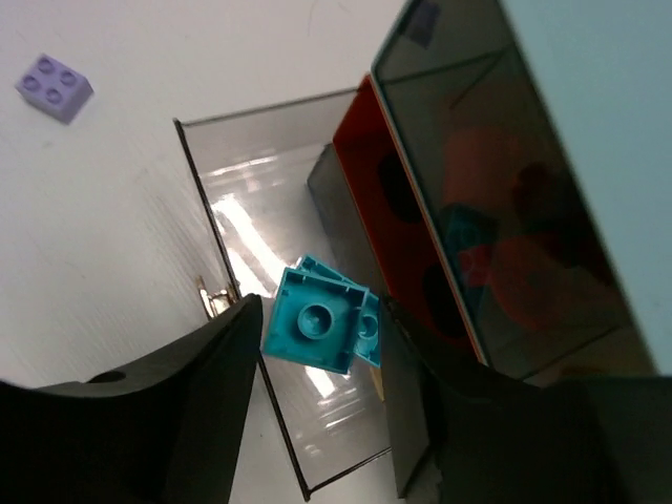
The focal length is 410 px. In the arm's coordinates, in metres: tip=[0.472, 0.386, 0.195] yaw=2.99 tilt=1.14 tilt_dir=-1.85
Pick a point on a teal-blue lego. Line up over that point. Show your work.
Teal-blue lego: pixel (313, 324)
Where the gripper would land: (297, 315)
Offset right in the picture: about 0.009 m
Offset up in the picture: about -0.004 m
Picture right, in the arm's axes = (cos(yaw), sin(yaw)) = (cos(2.99), sin(2.99)) = (-0.989, 0.151)
Picture up, in the arm's axes = (-sin(yaw), cos(yaw)) = (-0.151, -0.989)
Move = offset right * picture right + offset up * picture up = 0.009 * (-0.989, 0.151) + (-0.004) * (-0.151, -0.989) = (-0.008, 0.005) m
Goal = tip + move = (0.472, 0.386) + (-0.008, 0.005) = (0.464, 0.391) m
Distance to move = sqrt((-0.008)^2 + 0.005^2) = 0.009 m
Lined up to begin with (within 0.02 m)? 0.009 < 0.02, so yes
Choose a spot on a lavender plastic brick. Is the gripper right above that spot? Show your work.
Lavender plastic brick: pixel (49, 86)
Where the gripper would land: (297, 315)
Offset right in the picture: about -0.158 m
Offset up in the picture: about 0.157 m
Picture right, in the arm's axes = (cos(yaw), sin(yaw)) = (cos(2.99), sin(2.99)) = (-0.989, 0.151)
Picture up, in the arm's axes = (-sin(yaw), cos(yaw)) = (-0.151, -0.989)
Move = offset right * picture right + offset up * picture up = -0.158 * (-0.989, 0.151) + 0.157 * (-0.151, -0.989) = (0.133, -0.179) m
Goal = tip + move = (0.472, 0.386) + (0.133, -0.179) = (0.605, 0.207) m
Distance to move = sqrt(0.133^2 + (-0.179)^2) = 0.223 m
Lined up (within 0.02 m)? 0.223 >= 0.02, so no
